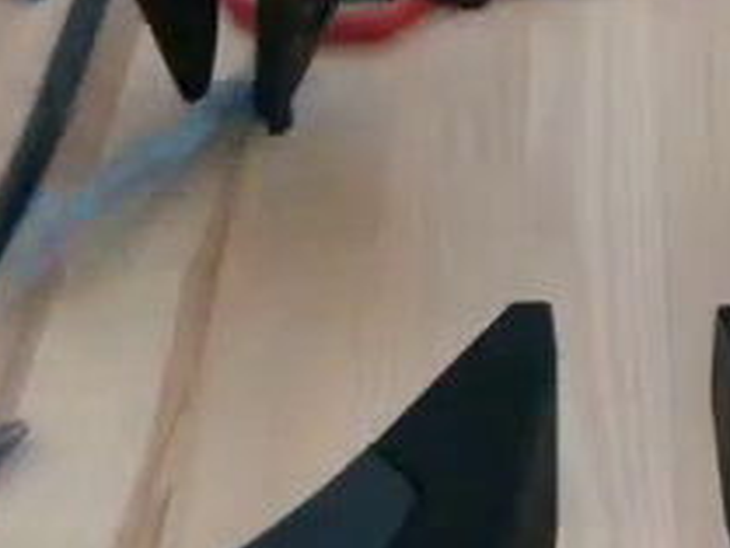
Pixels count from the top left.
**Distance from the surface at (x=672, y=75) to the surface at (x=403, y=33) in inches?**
4.0

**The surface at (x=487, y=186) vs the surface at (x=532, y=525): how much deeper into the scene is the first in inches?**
11.7

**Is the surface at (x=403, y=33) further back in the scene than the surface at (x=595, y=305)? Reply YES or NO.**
YES

